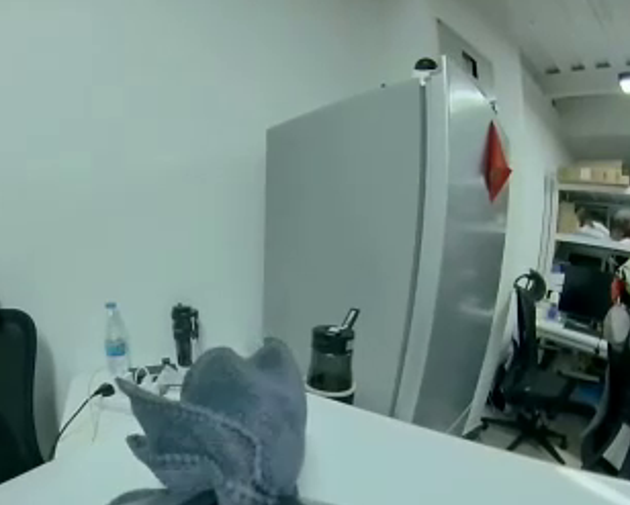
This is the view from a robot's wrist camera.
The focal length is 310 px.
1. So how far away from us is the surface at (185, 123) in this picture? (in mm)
917 millimeters
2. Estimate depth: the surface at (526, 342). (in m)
1.642 meters
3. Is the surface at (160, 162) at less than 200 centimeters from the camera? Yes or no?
yes
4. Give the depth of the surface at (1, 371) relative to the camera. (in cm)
52.5 centimeters
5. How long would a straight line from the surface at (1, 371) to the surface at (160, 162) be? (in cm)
76.3 centimeters
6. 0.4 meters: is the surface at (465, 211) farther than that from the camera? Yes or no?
yes
